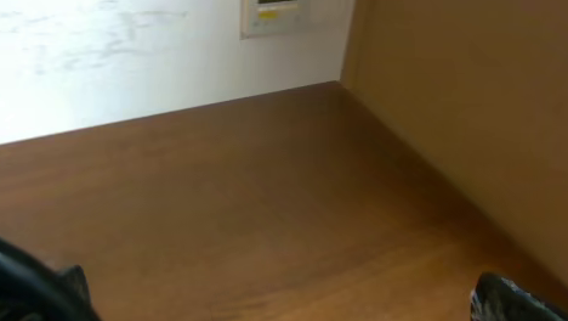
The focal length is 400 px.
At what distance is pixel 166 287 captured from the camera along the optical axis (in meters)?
0.47

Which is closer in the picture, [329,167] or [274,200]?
[274,200]

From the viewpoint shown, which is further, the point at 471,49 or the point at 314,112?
the point at 314,112

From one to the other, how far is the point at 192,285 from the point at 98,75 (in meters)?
0.38

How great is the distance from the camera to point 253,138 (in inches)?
27.58

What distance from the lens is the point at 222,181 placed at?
61.2 centimetres

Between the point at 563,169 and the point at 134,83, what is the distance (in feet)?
2.14

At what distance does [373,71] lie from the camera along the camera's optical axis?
2.592ft

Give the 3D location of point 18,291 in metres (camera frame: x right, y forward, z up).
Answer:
(-0.052, 0.077, -0.026)

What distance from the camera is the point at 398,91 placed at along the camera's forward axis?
73.8 cm

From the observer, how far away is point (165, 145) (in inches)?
26.14

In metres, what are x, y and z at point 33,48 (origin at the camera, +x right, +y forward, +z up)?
(-0.363, 0.563, 0.163)

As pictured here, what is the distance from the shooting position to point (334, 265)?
1.694 ft

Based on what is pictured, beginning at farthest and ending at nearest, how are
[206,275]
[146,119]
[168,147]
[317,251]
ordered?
[146,119], [168,147], [317,251], [206,275]

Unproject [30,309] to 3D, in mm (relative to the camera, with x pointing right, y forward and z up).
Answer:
(-47, 74, -28)

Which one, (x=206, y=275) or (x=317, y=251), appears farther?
(x=317, y=251)

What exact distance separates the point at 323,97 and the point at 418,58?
21.6 cm

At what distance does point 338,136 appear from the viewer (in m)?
0.73

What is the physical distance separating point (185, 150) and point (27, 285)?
59.6 centimetres

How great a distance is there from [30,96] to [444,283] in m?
0.66

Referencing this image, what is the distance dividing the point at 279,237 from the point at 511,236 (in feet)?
1.13

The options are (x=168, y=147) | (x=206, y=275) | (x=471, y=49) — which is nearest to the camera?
(x=206, y=275)

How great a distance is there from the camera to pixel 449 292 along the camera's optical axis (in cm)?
50.1
